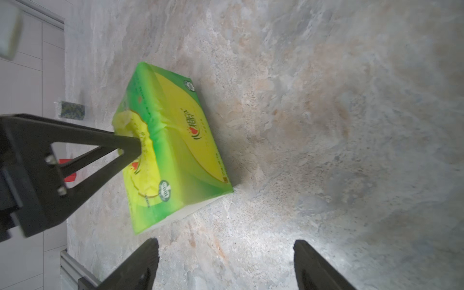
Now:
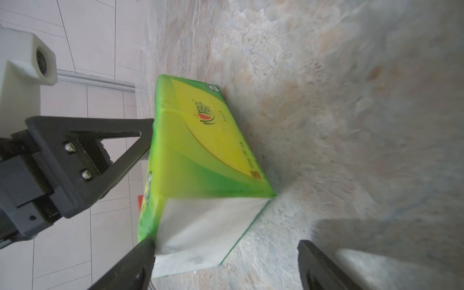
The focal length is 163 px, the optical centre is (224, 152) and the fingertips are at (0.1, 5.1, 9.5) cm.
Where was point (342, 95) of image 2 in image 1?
[260, 118]
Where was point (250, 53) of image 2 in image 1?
[215, 66]
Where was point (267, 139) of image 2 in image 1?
[217, 131]
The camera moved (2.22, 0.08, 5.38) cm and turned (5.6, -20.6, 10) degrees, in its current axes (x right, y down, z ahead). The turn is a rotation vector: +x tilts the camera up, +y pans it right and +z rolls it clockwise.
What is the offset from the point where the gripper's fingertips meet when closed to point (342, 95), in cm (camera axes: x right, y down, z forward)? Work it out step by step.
In image 1: (260, 118)
Lens distortion: small
Corrected for the turn = (260, 118) rotated by (-5.6, 20.6, -10) degrees = (322, 118)
Disparity in y = 118 − 95 = 23 px
Pixels from centre = 118 − 152 = -34 px
Depth = (focal length × move down − pixels from centre × move ahead) ÷ disparity = (163 × 0.08 − (-34) × 5.38) ÷ 23 = (13.04 − (-182.92)) ÷ 23 = 195.96 ÷ 23 = 8.5 cm
Right of the camera ≈ 6.2 cm
Down from the camera ≈ -2.8 cm
From the fingertips = (right, down, depth) − fingertips = (6.2, -2.8, 8.5) − (0.1, 5.1, 9.5) = (6.1, -7.9, -1.0) cm
Between the fingers? no
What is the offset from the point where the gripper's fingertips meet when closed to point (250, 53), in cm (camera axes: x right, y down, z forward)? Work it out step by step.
In image 1: (215, 66)
Lens distortion: small
Corrected for the turn = (215, 66) rotated by (-5.6, 20.6, -10) degrees = (260, 81)
Disparity in y = 81 − 53 = 28 px
Pixels from centre = 81 − 152 = -71 px
Depth = (focal length × move down − pixels from centre × move ahead) ÷ disparity = (163 × 0.08 − (-71) × 5.38) ÷ 28 = (13.04 − (-381.98)) ÷ 28 = 395.02 ÷ 28 = 14.1 cm
Right of the camera ≈ 2.2 cm
Down from the camera ≈ -8.1 cm
From the fingertips = (right, down, depth) − fingertips = (2.2, -8.1, 14.1) − (0.1, 5.1, 9.5) = (2.1, -13.2, 4.6) cm
Between the fingers? no
